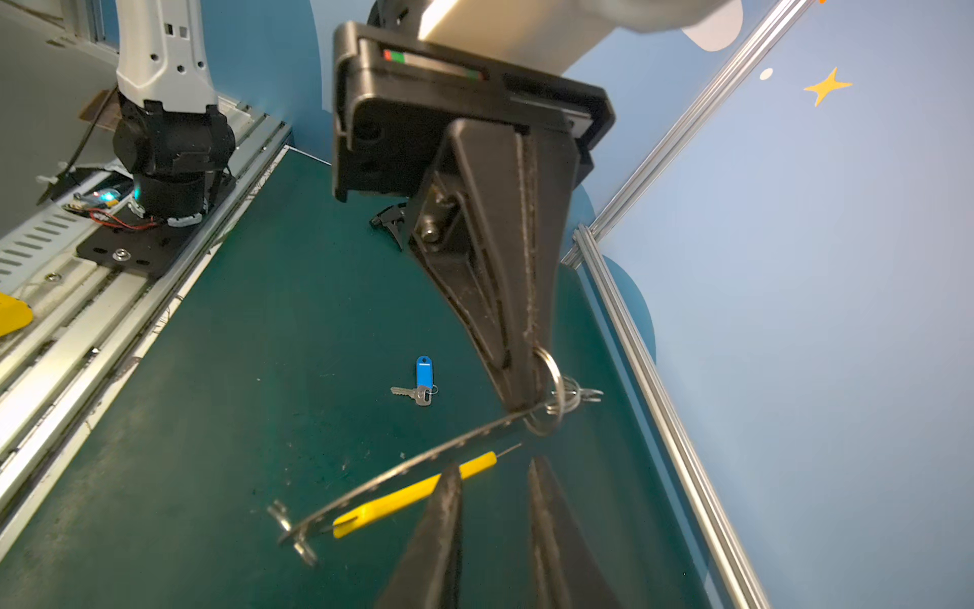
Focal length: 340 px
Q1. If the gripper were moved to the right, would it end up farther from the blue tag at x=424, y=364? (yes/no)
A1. Yes.

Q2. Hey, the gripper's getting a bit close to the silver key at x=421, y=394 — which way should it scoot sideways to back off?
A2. right

